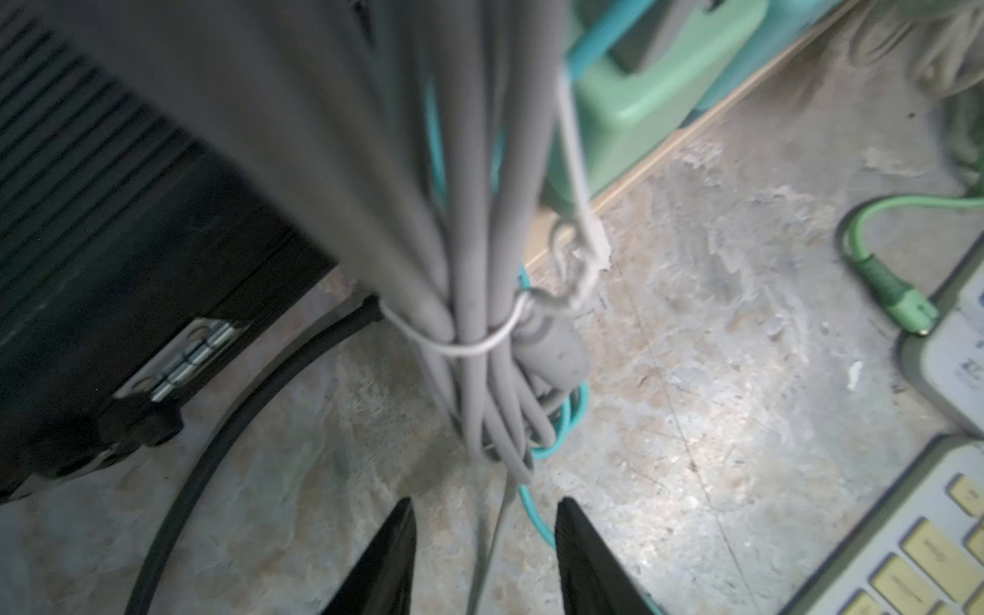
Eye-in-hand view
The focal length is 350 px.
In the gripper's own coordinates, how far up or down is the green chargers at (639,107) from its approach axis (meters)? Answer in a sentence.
The gripper's vertical error to the green chargers at (639,107), expressed in its own frame, is 0.091 meters up.
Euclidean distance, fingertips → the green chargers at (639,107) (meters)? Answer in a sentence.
The gap between the jaw tips and the green chargers at (639,107) is about 0.096 meters.
